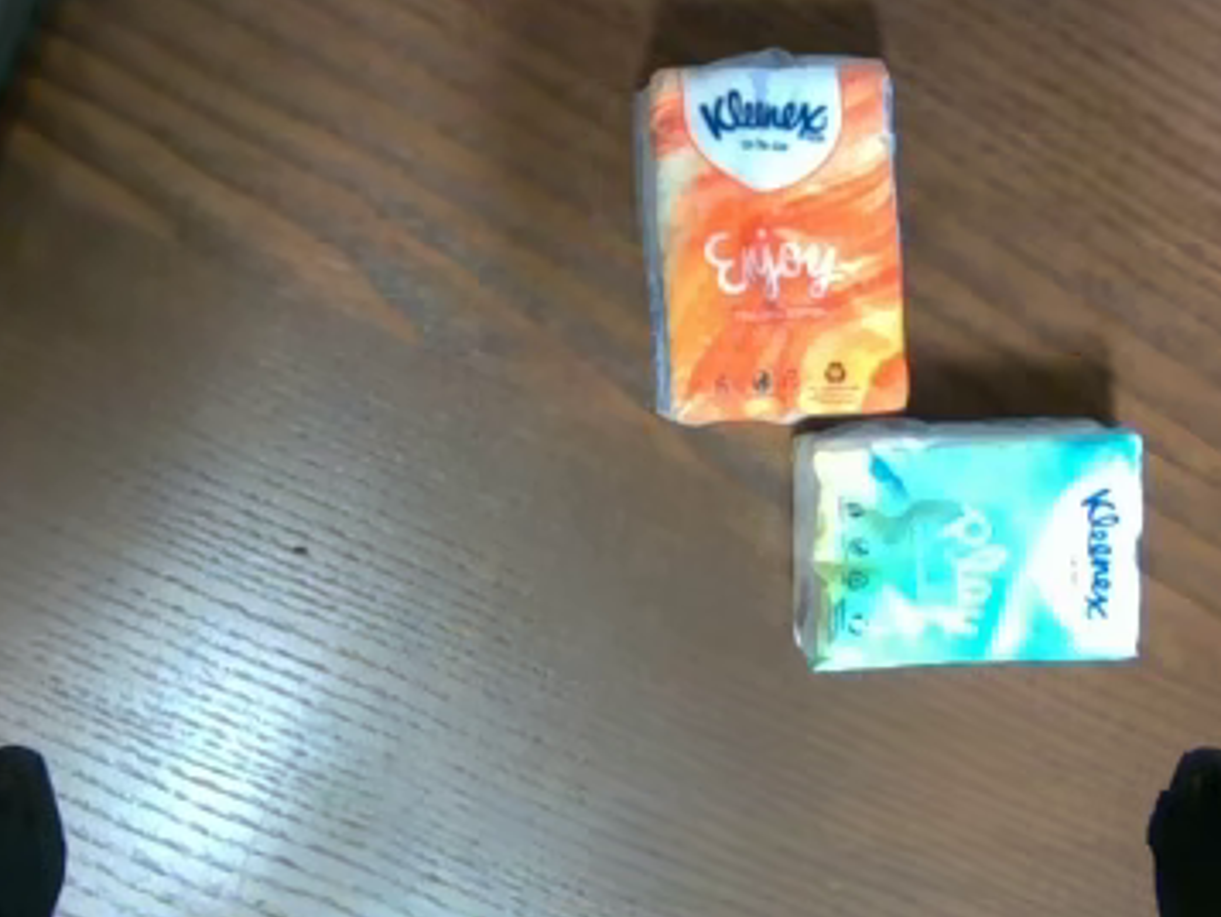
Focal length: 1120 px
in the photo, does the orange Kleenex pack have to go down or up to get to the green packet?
down
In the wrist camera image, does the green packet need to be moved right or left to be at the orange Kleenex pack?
left
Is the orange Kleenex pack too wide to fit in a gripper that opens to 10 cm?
no
